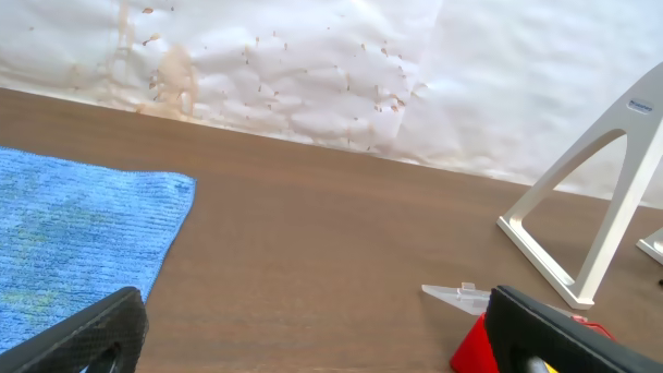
end effector to the cloth at (x=54, y=242) axial - 16.2 cm
axial distance tip to the tip box at (x=476, y=349) - 12.9 cm
the cloth at (x=54, y=242) left-right offset - left 23.1 cm
the tip box at (x=476, y=349) lateral side - right
